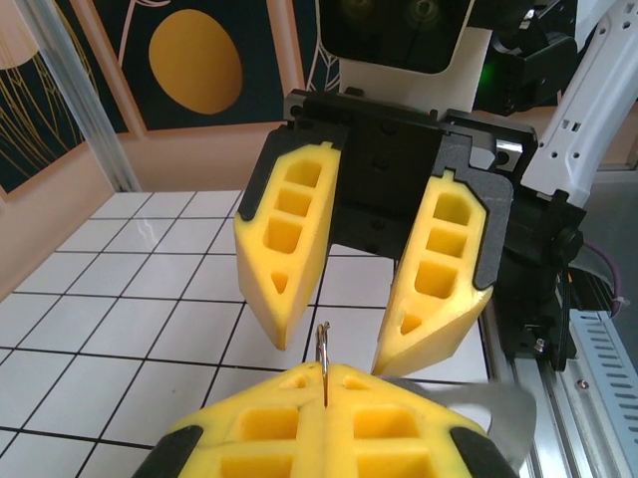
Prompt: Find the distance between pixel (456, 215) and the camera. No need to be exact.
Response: Somewhere near 13 centimetres.

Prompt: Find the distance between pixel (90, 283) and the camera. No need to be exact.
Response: Somewhere near 62 centimetres.

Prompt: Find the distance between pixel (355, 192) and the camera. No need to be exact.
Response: Somewhere near 17 centimetres.

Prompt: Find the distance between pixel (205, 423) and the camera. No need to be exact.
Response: Somewhere near 7 centimetres.

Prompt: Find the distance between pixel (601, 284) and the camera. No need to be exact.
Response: Somewhere near 48 centimetres.

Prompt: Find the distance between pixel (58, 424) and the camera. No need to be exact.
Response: Somewhere near 43 centimetres.

